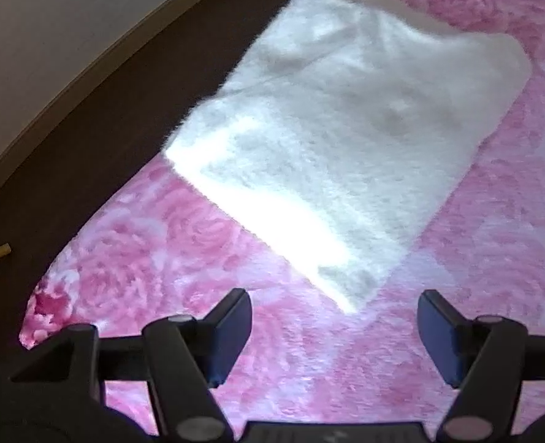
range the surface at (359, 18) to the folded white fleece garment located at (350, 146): 161mm
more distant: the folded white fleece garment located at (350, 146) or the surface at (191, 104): The surface at (191, 104)
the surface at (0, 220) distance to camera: 1202mm
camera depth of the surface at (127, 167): 1186mm
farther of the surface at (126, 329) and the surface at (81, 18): The surface at (81, 18)
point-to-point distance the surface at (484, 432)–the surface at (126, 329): 424mm
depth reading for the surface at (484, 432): 59mm
